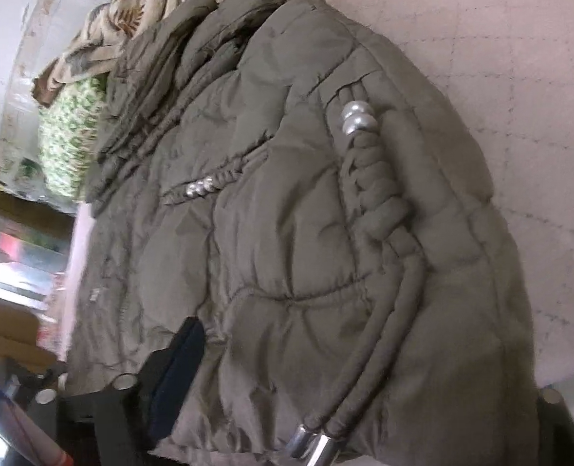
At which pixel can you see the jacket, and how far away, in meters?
(289, 223), 0.099 meters

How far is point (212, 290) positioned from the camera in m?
0.139

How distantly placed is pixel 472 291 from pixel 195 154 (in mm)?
190

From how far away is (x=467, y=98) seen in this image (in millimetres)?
114

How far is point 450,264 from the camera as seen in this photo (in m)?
0.073

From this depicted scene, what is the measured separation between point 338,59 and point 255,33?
0.554 ft

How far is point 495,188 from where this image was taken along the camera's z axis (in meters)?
0.096

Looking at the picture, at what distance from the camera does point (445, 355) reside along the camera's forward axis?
6.3cm

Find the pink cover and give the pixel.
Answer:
[567, 100]

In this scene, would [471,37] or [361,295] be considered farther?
[471,37]

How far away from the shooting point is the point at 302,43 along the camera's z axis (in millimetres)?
151

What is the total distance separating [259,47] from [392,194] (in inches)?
7.65

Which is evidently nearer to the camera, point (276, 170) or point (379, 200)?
point (379, 200)

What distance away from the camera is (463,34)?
12.3 centimetres

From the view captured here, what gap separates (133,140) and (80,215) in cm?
69.2

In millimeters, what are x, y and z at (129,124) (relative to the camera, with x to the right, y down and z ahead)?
(-200, -138, 325)

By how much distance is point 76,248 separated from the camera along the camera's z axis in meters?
0.749

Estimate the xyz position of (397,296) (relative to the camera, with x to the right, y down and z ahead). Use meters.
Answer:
(0.029, 0.017, 0.074)

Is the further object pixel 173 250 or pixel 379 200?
pixel 173 250
